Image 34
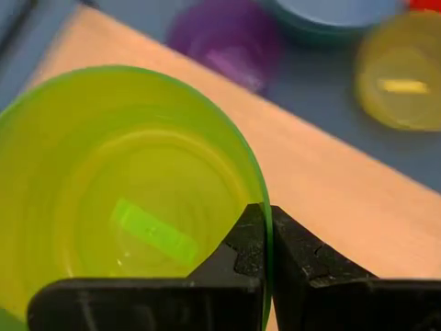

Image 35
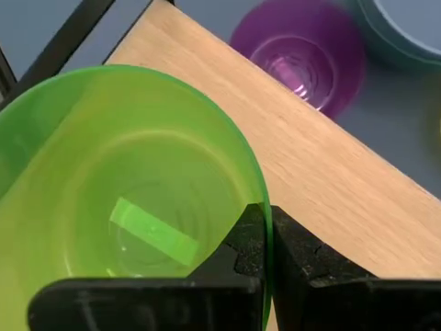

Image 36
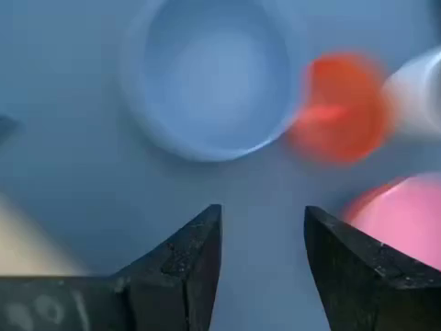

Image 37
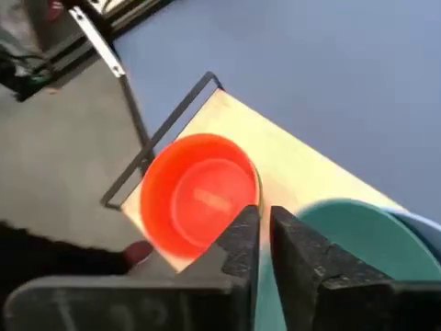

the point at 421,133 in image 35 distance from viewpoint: 0.269m
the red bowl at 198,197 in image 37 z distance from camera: 0.314m
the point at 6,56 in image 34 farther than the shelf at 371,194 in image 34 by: 0.224m
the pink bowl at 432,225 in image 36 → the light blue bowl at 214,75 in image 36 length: 0.275m
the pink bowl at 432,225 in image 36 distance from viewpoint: 0.296m
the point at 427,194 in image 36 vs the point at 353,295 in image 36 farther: The point at 427,194 in image 36
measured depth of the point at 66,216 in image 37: 1.546m
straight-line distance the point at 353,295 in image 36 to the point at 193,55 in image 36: 0.287m
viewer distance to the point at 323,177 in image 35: 0.130m
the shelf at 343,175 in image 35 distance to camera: 0.129m
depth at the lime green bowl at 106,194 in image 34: 0.145m
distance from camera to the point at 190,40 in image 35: 0.141m
